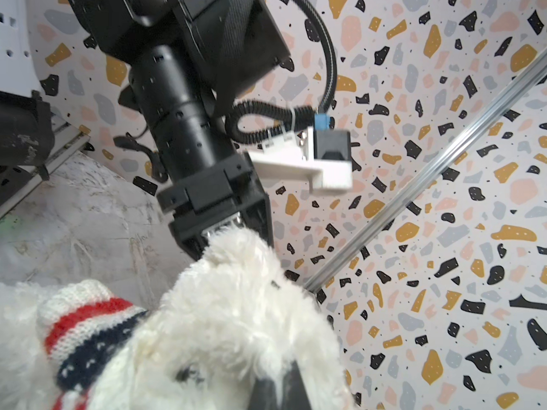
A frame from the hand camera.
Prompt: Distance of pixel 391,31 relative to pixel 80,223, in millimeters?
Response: 732mm

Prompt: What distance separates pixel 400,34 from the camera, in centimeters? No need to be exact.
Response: 67cm

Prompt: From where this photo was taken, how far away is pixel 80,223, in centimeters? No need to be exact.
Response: 45cm

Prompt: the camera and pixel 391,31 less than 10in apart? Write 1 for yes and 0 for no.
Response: 0

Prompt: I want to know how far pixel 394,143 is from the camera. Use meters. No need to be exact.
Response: 0.78m

